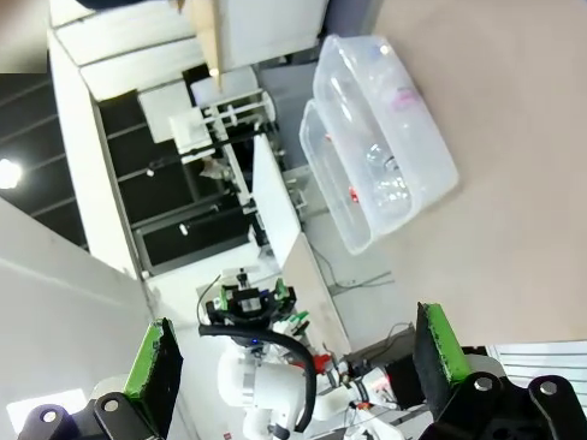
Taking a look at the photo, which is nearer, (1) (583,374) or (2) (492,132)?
(2) (492,132)

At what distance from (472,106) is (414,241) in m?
0.39

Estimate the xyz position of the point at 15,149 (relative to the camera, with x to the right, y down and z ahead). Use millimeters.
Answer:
(-3439, -873, 4595)

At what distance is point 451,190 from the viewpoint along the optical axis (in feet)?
2.26

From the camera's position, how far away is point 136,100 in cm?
494.8

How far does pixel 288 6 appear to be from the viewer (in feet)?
8.20

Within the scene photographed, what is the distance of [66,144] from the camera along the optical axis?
4.71 meters

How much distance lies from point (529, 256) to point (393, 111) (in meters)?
0.30

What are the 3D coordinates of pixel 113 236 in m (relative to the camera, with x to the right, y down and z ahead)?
(-2.047, 0.186, 4.695)

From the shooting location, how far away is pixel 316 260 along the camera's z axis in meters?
2.09

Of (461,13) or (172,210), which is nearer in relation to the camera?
(461,13)

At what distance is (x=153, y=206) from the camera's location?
4878 mm

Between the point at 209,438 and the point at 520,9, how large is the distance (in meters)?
5.00

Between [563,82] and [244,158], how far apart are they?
14.399 ft

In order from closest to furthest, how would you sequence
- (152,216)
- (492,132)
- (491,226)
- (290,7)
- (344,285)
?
1. (492,132)
2. (491,226)
3. (344,285)
4. (290,7)
5. (152,216)

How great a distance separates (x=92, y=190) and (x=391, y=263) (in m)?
4.50

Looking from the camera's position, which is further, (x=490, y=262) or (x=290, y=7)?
(x=290, y=7)

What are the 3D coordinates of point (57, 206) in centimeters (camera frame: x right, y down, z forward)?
(-280.2, -16.4, 466.8)

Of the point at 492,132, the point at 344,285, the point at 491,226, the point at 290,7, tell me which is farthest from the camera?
the point at 290,7

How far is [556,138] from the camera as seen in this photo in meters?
0.43

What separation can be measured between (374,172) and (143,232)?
4.42m

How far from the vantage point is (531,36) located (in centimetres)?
40.5

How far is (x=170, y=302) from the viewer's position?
4718 mm
